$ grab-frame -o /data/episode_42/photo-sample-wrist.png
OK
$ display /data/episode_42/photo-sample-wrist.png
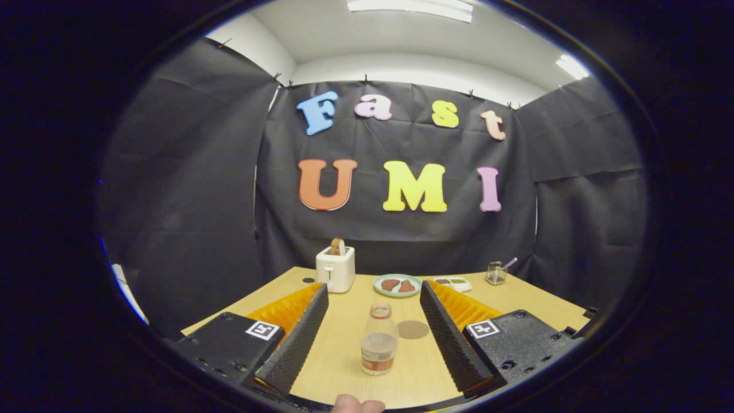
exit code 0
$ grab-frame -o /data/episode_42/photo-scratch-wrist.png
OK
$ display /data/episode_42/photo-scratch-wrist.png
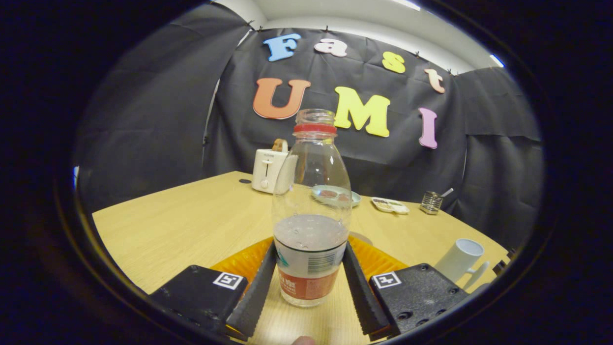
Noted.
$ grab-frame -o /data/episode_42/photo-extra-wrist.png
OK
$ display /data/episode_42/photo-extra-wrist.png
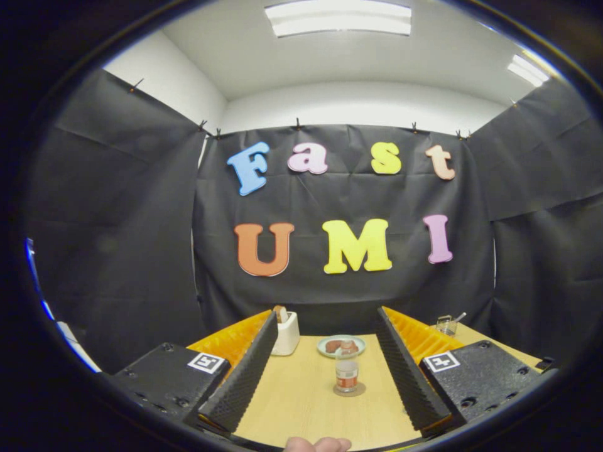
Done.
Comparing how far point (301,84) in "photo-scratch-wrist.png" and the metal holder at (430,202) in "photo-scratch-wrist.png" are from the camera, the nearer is the metal holder at (430,202) in "photo-scratch-wrist.png".
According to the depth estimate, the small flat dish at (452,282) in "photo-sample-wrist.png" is 28.1 inches from the camera.
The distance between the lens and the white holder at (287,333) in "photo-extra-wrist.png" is 26.2 inches.
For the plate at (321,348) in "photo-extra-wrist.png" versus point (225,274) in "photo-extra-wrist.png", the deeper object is point (225,274) in "photo-extra-wrist.png".
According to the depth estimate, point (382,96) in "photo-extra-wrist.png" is 61.6 inches from the camera.
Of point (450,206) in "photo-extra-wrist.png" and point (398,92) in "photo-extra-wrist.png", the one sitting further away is point (398,92) in "photo-extra-wrist.png".
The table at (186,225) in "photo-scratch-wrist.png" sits 9.0 inches from the camera.
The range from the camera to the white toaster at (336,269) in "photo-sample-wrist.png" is 24.4 inches.
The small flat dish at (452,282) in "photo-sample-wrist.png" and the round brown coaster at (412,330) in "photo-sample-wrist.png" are 16.1 inches apart.
